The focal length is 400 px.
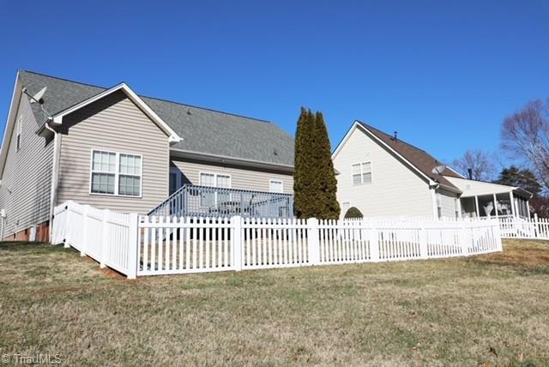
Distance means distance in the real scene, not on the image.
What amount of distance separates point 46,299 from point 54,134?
29.8 feet

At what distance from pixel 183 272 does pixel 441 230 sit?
891cm

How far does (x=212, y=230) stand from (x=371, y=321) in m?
4.20

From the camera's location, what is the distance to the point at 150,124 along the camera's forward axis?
14719 mm

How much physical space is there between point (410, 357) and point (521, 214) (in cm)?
2893

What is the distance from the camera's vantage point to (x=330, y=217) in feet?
46.5

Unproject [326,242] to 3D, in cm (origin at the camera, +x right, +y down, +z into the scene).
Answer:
(130, 148, 1002)

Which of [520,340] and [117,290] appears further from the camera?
[117,290]

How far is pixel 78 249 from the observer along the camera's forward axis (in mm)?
10039

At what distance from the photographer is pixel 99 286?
6.38 meters

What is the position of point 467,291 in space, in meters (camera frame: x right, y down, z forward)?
(3.33, 1.85, 6.87)

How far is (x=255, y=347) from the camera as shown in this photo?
392 centimetres

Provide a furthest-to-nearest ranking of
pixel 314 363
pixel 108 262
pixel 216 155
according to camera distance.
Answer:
1. pixel 216 155
2. pixel 108 262
3. pixel 314 363

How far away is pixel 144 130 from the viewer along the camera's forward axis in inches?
573

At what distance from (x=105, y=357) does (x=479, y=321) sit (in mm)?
4285

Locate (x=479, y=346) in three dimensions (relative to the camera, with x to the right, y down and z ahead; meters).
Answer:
(2.07, 1.65, 4.04)

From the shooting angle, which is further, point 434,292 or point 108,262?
point 108,262

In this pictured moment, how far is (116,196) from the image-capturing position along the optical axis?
1362cm

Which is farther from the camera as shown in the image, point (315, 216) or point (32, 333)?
point (315, 216)

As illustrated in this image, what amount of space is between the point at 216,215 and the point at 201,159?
3.58 m

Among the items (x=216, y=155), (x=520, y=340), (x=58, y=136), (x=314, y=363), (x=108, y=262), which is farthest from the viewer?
(x=216, y=155)

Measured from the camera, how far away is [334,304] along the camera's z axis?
223 inches

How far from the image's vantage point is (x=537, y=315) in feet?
17.5
